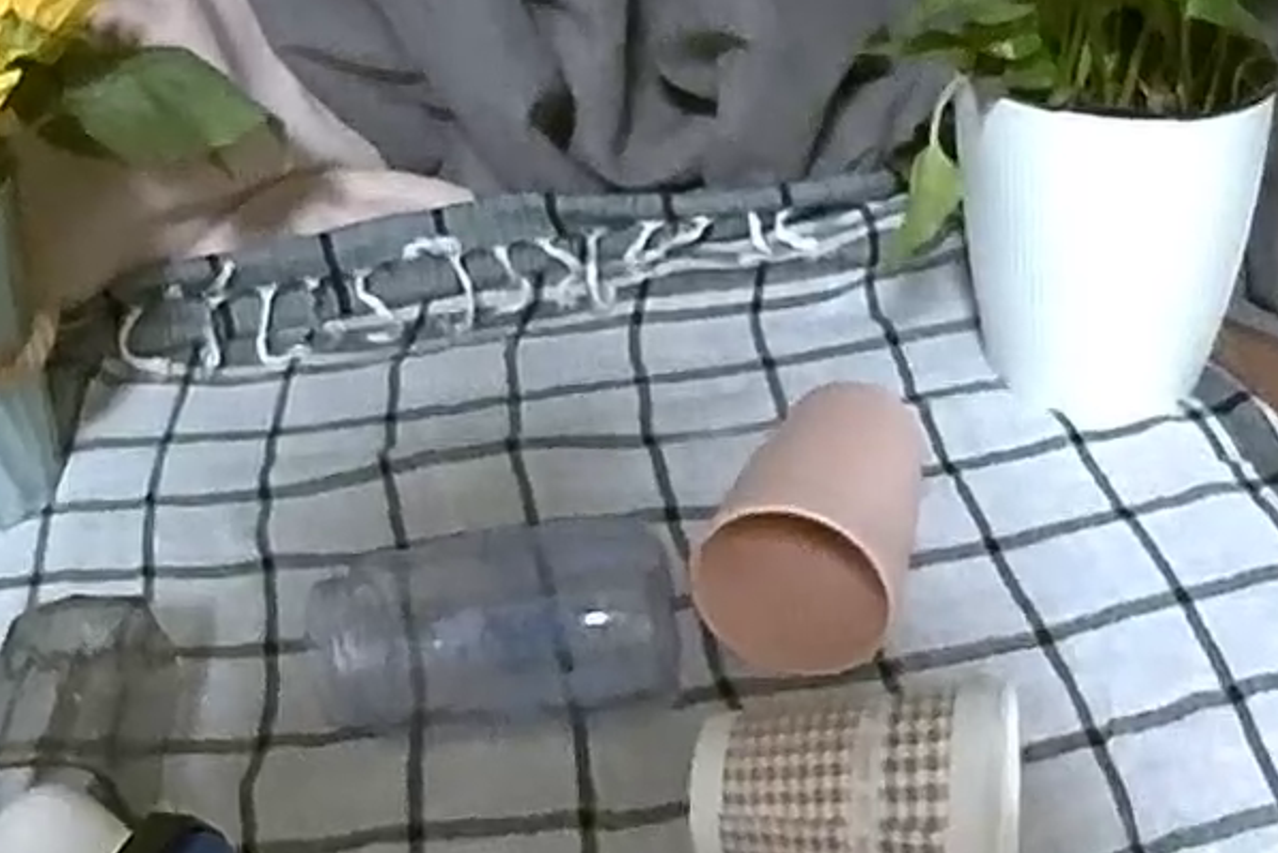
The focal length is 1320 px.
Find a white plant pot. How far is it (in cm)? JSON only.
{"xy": [1103, 227], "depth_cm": 51.4}
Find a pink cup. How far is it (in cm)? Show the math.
Location: (808, 546)
Edge pixels: (768, 672), (853, 382)
Size in pixels = √((853 - 768)² + (672 - 382)²) = 302 px
Actual size ≈ 11.8 cm
Distance from the camera = focal length · actual size / size in pixels = 1320 · 11.8 / 302 = 51.6 cm
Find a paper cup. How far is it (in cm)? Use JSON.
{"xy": [890, 796], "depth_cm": 35.5}
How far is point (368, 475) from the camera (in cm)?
57.5
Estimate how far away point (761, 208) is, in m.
0.690
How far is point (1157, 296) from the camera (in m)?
0.539
